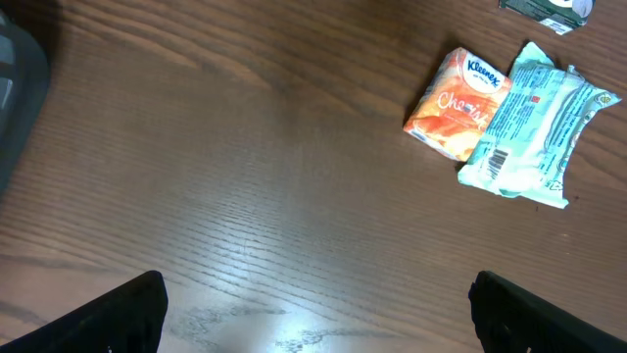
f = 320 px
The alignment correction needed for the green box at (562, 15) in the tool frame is 20 centimetres to the right and 8 centimetres up.
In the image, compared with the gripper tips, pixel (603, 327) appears lower.
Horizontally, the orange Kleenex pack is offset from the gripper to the right.
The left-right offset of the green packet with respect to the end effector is 16 centimetres to the right.
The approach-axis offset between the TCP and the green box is 21 centimetres.
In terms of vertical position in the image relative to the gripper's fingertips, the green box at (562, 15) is further up.
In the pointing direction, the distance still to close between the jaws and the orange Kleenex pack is 17 centimetres.
